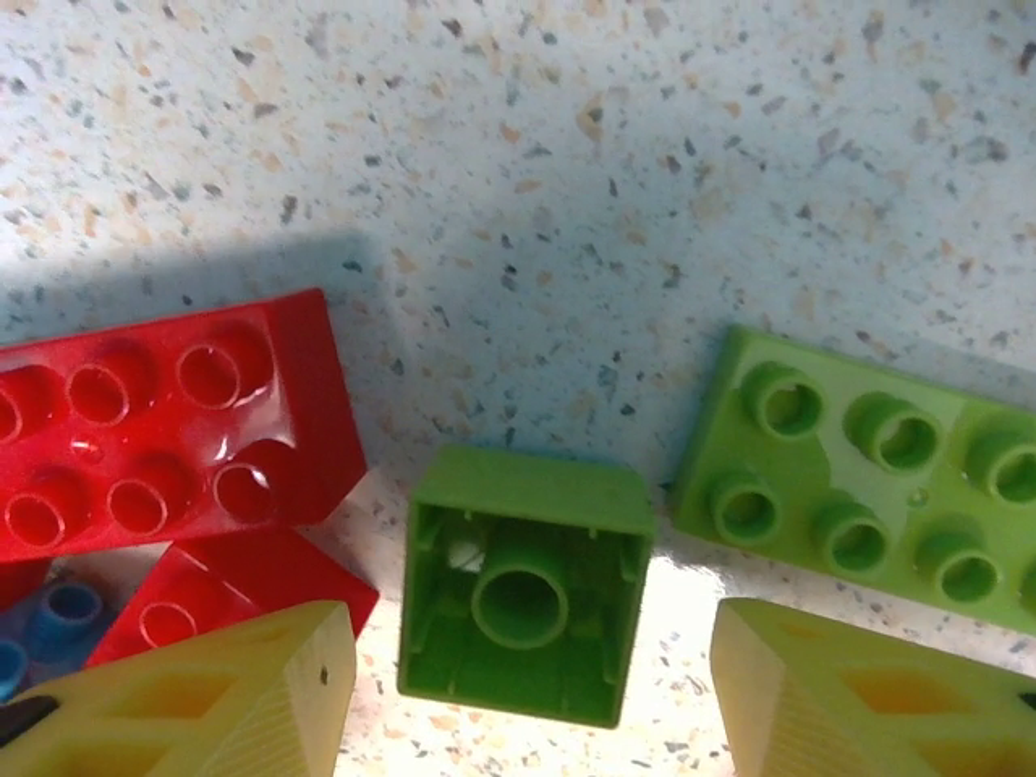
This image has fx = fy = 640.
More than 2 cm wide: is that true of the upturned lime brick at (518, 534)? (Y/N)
Y.

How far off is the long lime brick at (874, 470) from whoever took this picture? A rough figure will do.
9 cm.

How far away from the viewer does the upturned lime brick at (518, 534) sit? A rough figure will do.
9 cm.

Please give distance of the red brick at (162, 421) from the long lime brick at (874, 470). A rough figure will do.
10 cm.

